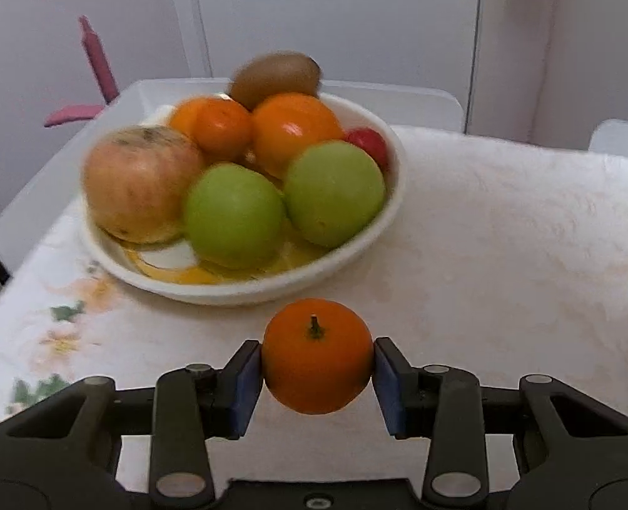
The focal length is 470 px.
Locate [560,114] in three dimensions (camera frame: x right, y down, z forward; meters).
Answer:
(0.562, -0.321, 0.925)

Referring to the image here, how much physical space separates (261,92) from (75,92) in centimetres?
77.9

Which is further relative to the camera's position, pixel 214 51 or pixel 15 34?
pixel 214 51

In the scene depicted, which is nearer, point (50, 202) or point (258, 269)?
point (258, 269)

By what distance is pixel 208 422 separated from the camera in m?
0.102

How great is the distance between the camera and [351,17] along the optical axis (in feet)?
3.601

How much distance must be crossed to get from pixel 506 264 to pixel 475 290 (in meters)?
0.029

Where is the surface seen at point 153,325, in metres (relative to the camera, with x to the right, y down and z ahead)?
(-0.086, 0.038, 0.238)

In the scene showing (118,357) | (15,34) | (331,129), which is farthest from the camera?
(15,34)

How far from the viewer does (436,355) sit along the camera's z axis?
0.701 feet

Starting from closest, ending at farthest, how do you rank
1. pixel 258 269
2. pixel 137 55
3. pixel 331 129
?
1. pixel 258 269
2. pixel 331 129
3. pixel 137 55

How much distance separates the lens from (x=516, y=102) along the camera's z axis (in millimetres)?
1150

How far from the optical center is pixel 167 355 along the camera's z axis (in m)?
0.225

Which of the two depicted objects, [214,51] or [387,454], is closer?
[387,454]

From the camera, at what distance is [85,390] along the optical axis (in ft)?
0.293

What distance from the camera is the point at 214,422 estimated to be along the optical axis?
0.334 feet

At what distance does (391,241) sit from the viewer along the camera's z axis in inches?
10.54

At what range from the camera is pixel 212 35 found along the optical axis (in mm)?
1215

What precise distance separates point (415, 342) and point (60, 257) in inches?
8.59

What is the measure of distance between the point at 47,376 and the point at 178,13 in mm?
1245

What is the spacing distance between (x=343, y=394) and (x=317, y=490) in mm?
72

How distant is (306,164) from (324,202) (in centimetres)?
2.3

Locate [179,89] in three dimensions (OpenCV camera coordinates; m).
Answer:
(-0.114, -0.139, 0.365)
